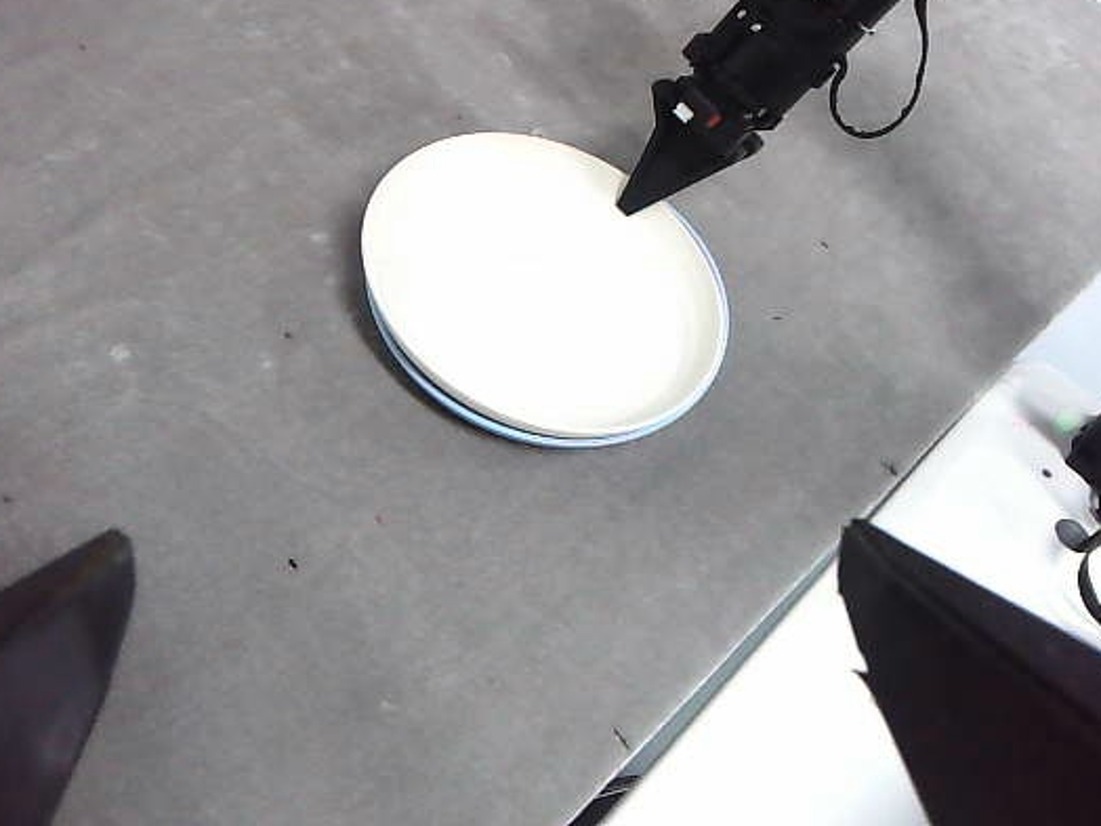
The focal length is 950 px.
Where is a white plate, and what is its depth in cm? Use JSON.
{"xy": [566, 316], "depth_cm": 52.4}
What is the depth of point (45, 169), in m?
0.518
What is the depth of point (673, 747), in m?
0.408
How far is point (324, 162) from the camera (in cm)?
56.6
